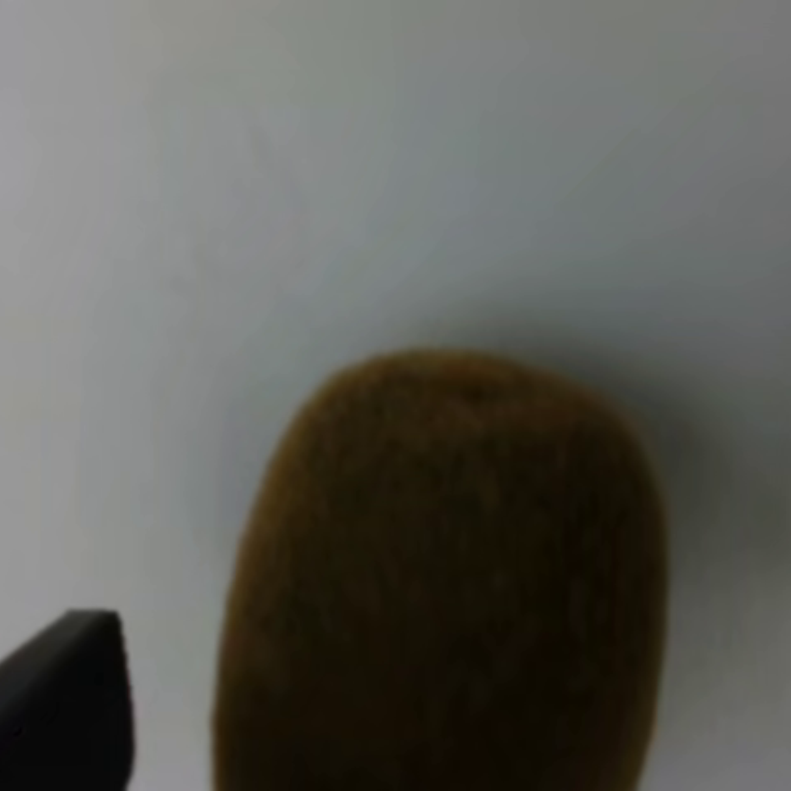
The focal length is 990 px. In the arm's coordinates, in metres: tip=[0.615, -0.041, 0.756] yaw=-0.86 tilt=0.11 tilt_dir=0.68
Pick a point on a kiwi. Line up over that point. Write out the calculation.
Kiwi: pixel (444, 577)
Going straight down, the gripper lands at: (481, 656)
Error right in the picture ≈ -0.004 m
Error up in the picture ≈ 0.010 m
Picture right, in the arm's axes = (cos(yaw), sin(yaw)) = (cos(-0.86), sin(-0.86)) = (0.652, -0.758)
Picture up, in the arm's axes = (-sin(yaw), cos(yaw)) = (0.758, 0.652)
Move = error right * picture right + error up * picture up = -0.004 * (0.652, -0.758) + 0.010 * (0.758, 0.652) = (0.005, 0.010) m
Goal = tip + move = (0.615, -0.041) + (0.005, 0.010) = (0.620, -0.031) m
Length of the move = sqrt(0.005^2 + 0.010^2) = 0.011 m
Lined up before the move (within 0.02 m)? 0.011 < 0.02, so yes
